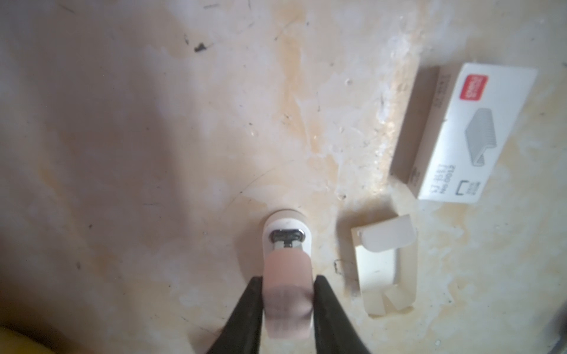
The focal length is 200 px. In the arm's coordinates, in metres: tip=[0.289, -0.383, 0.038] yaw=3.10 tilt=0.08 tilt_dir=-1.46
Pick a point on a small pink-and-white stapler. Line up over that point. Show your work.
Small pink-and-white stapler: at (286, 260)
Going straight down, the gripper lands at: (286, 290)
Gap right in the image ≈ 0.001 m
Gap up in the image ≈ 0.017 m
Image right, in the arm's axes = (cos(yaw), sin(yaw)) = (cos(3.10), sin(3.10)) = (-0.999, 0.042)
Image up, in the arm's axes = (-sin(yaw), cos(yaw)) = (-0.042, -0.999)
Move = gap right * image right + gap up * image up = 0.001 * (-0.999, 0.042) + 0.017 * (-0.042, -0.999) = (-0.002, -0.017) m
New position = tip + move = (0.289, -0.383) + (-0.002, -0.017) = (0.287, -0.400) m
Length of the move = sqrt((-0.002)^2 + (-0.017)^2) = 0.017 m
Already lined up (within 0.02 m)? 0.017 < 0.02, so yes
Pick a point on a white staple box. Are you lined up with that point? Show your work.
White staple box: at (472, 131)
Going straight down, the gripper lands at: (286, 290)
Gap right in the image ≈ 0.077 m
Gap up in the image ≈ 0.068 m
Image right, in the arm's axes = (cos(yaw), sin(yaw)) = (cos(3.10), sin(3.10)) = (-0.999, 0.042)
Image up, in the arm's axes = (-sin(yaw), cos(yaw)) = (-0.042, -0.999)
Move = gap right * image right + gap up * image up = 0.077 * (-0.999, 0.042) + 0.068 * (-0.042, -0.999) = (-0.080, -0.065) m
New position = tip + move = (0.289, -0.383) + (-0.080, -0.065) = (0.209, -0.448) m
Length of the move = sqrt((-0.080)^2 + (-0.065)^2) = 0.103 m
Lined up (within 0.02 m)? 0.103 >= 0.02, so no
